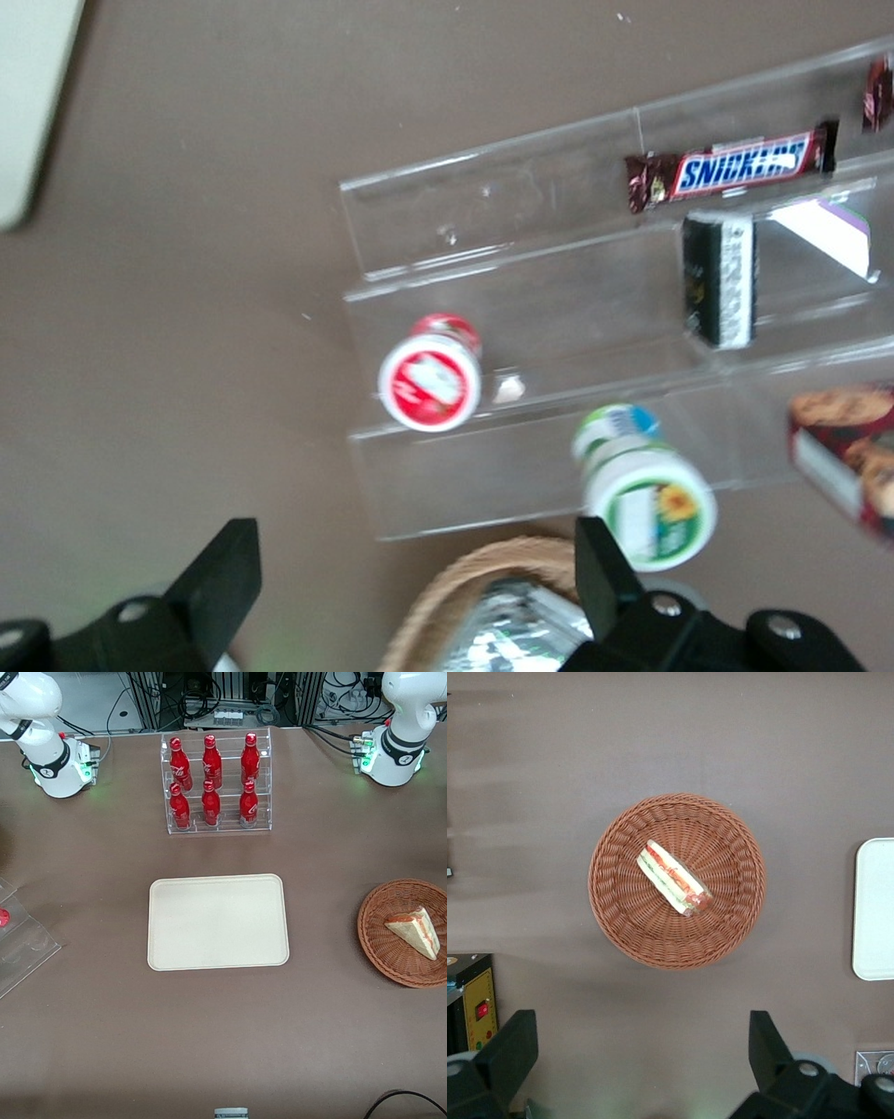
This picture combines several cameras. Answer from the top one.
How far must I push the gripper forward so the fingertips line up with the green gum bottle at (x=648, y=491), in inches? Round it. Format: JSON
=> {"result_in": 3}
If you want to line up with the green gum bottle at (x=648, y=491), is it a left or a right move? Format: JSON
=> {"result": "right"}
